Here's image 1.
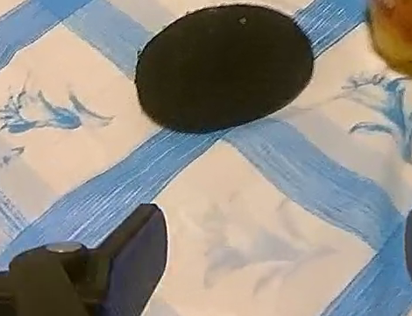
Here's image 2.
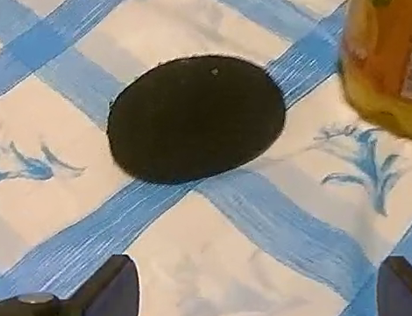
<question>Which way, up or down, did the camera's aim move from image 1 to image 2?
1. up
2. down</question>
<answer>1</answer>
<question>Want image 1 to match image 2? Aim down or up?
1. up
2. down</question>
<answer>1</answer>
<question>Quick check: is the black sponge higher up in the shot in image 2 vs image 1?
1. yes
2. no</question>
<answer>2</answer>
